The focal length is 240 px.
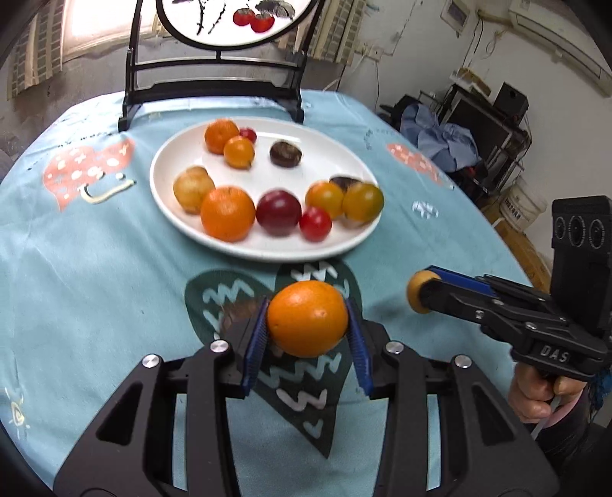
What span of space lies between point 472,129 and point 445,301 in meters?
1.516

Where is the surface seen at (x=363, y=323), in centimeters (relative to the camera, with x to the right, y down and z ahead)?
(2.5, 3.5, 9.5)

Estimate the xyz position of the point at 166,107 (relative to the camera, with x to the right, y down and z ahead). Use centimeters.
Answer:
(-27.5, -26.7, 34.8)

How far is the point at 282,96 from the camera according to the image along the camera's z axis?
0.433 m

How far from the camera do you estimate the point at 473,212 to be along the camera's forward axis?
1.300 feet

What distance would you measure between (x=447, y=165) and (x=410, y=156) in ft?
2.043

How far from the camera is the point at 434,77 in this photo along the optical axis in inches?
42.82

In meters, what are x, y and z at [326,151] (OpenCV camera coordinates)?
(0.030, -0.131, 0.321)

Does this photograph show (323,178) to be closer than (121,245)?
No

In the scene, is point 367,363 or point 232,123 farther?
point 232,123

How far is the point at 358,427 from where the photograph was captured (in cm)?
12.6

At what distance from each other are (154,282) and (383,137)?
0.502 m

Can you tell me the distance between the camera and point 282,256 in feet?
0.533

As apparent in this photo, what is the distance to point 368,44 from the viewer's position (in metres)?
0.878

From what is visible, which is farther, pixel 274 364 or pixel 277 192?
pixel 277 192

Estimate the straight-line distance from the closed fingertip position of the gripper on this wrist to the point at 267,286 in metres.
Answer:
0.062

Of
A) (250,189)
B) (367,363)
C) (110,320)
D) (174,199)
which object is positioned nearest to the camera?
(367,363)

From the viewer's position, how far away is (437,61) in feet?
3.297

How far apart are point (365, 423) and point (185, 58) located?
55.9 centimetres

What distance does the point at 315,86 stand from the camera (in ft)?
3.229

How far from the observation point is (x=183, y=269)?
16.8 cm

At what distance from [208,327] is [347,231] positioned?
156 millimetres

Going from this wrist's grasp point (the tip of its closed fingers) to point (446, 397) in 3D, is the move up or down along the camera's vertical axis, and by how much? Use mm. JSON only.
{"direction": "down", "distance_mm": 19}

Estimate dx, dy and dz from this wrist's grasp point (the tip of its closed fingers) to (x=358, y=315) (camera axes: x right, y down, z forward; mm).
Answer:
(24, -2, -30)

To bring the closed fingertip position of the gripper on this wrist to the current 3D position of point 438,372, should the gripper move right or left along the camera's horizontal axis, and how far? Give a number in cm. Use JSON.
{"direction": "right", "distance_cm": 4.8}

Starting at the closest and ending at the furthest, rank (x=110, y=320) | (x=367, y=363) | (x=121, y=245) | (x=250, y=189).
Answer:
(x=367, y=363), (x=110, y=320), (x=121, y=245), (x=250, y=189)

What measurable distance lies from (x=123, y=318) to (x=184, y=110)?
0.390 metres
